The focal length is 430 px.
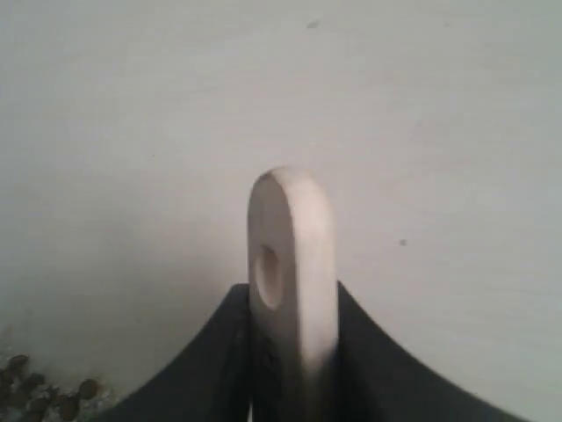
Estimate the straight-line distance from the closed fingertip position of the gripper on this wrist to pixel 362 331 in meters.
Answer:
0.035

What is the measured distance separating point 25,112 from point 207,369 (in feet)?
0.776

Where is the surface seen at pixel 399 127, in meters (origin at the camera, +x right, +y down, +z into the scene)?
(0.047, -0.026, 0.170)

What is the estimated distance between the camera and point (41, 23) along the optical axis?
265 millimetres

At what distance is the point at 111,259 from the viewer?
210 millimetres

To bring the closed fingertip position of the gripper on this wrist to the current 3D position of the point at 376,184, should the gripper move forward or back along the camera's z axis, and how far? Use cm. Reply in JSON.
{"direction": "forward", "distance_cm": 4.9}

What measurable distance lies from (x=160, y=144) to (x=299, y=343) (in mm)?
155

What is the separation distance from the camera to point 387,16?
0.592ft

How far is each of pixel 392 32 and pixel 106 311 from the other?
179 mm

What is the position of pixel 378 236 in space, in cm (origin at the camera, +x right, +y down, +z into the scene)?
(3.8, 1.6, 16.5)

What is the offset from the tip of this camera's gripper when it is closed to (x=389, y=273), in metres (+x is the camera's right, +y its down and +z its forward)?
(0.039, -0.004, 0.041)

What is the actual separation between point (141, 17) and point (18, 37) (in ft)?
0.309

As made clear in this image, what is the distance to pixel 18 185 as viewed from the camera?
24.4cm

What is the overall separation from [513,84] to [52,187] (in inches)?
8.78

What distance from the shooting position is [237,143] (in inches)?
7.73

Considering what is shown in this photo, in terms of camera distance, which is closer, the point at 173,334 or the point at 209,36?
the point at 173,334

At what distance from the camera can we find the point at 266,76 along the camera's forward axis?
19.7 centimetres

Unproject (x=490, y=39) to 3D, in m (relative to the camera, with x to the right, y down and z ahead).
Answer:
(0.079, -0.058, 0.164)

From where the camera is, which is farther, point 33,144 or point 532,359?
point 33,144

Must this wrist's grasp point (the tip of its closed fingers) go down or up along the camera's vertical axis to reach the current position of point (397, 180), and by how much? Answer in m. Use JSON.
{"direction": "up", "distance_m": 0.039}

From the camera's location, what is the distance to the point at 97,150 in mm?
228

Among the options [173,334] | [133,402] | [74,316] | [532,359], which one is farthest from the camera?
[74,316]

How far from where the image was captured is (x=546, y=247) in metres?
0.145

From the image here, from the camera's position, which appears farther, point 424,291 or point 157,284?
point 157,284

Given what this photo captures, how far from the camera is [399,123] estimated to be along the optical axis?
17.0 centimetres

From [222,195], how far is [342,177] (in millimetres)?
55

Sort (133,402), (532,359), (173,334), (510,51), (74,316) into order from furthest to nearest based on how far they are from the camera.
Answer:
(74,316) → (173,334) → (510,51) → (532,359) → (133,402)
